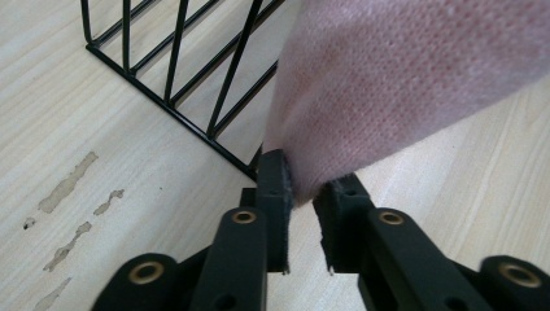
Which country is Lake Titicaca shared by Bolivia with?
Peru
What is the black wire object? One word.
Basket
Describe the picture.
A black gripper holds pink knitted fabric above a light wood-grain surface, next to a black wire basket.
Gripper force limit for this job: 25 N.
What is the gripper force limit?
25 N
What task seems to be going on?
Moving a piece of fabric
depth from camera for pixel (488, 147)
Maybe 19.9 centimetres.
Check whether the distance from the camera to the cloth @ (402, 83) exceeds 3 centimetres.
Yes.
